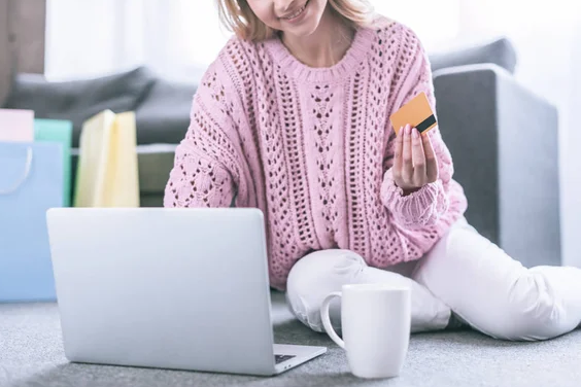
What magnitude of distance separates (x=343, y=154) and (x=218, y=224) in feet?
1.57

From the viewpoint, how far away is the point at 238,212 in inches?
29.1

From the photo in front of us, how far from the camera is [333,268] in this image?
3.67 feet

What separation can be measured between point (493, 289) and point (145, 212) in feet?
1.96

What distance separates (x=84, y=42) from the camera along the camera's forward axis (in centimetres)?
285

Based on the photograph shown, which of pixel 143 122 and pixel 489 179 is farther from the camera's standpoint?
pixel 143 122

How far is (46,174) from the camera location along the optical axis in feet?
5.74

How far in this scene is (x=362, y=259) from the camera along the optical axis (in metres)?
1.17

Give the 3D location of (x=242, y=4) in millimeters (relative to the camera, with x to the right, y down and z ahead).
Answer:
(-82, -323, 1212)

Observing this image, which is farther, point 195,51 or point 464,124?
point 195,51

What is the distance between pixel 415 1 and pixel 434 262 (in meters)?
1.30

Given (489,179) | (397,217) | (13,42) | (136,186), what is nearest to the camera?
(397,217)

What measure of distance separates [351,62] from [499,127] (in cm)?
45

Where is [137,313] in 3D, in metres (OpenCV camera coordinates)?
(-0.18, 0.14, 0.82)

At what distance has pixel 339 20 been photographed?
1.24m

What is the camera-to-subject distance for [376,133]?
1.18m

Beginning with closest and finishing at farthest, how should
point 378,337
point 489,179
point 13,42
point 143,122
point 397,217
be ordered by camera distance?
point 378,337 → point 397,217 → point 489,179 → point 143,122 → point 13,42

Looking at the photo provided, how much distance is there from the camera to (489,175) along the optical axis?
1.48m

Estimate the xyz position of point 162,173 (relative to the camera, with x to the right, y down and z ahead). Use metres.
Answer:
(-0.35, -0.05, 1.93)

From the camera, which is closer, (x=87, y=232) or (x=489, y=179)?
(x=87, y=232)

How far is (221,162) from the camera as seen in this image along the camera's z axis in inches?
44.6

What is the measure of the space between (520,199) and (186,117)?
1.17 m

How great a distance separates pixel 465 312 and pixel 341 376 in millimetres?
402
